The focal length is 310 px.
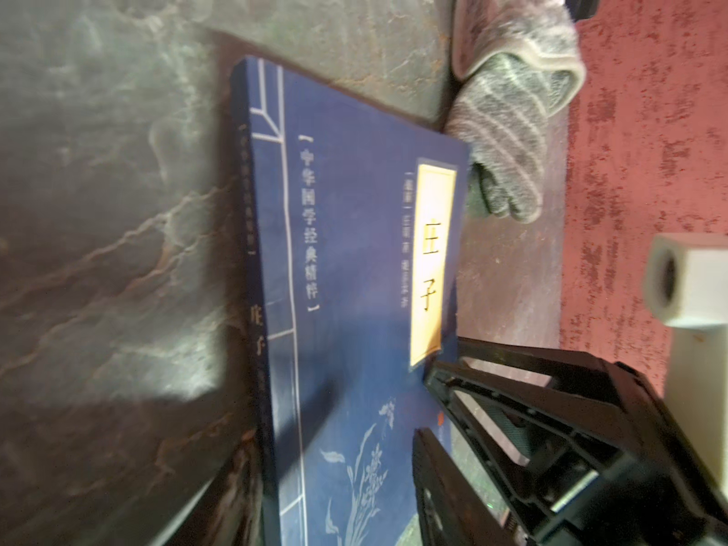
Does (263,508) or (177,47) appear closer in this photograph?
(177,47)

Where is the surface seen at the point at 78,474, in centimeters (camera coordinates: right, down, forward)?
(-6.6, 4.3, 6.5)

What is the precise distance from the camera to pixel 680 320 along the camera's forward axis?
138 mm

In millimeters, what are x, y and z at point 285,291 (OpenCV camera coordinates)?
(-24, 5, 91)

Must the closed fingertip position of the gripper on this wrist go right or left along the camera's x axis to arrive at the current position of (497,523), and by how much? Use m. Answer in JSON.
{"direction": "right", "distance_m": 0.034}

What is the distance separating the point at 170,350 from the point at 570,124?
590mm

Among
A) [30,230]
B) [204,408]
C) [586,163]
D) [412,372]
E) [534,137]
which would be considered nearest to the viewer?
[30,230]

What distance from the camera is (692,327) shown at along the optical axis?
138mm

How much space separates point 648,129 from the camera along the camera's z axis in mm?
443

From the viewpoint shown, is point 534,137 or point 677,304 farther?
point 534,137

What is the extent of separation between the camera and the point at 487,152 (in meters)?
0.179

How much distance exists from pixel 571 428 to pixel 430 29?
19.0cm

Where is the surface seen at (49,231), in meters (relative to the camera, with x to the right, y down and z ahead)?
(-0.066, -0.008, 0.058)

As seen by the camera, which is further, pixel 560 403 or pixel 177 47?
pixel 560 403

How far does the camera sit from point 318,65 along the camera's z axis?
108 mm

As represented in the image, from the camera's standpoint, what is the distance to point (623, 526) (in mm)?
136

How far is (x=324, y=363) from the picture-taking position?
0.107m

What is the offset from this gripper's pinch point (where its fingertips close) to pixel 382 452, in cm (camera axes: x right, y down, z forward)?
(1.6, 2.7, 4.6)

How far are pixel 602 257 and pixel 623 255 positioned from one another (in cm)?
2.4

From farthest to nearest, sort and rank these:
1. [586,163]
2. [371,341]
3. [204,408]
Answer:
1. [586,163]
2. [371,341]
3. [204,408]

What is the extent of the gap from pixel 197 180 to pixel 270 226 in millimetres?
22

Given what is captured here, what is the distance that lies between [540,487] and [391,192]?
0.475 feet

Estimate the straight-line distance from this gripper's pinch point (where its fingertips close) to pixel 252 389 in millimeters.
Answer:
32

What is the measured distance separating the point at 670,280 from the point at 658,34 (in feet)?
1.497

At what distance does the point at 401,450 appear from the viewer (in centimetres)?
15.4

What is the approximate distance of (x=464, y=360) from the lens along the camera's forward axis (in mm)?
227

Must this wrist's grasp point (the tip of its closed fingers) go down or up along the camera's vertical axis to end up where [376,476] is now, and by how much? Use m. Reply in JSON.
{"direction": "down", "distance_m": 0.035}
